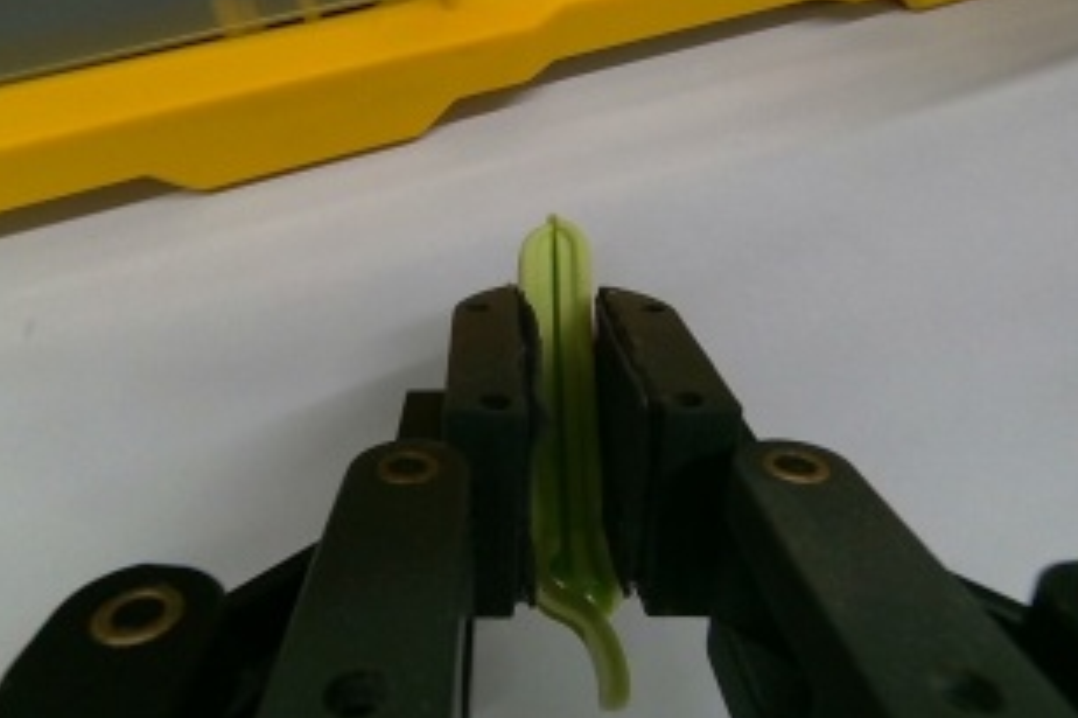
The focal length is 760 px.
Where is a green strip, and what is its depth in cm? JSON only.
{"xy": [575, 583], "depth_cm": 9.8}
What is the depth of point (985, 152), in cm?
18.0
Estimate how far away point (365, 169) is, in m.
0.163
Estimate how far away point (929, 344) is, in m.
0.151
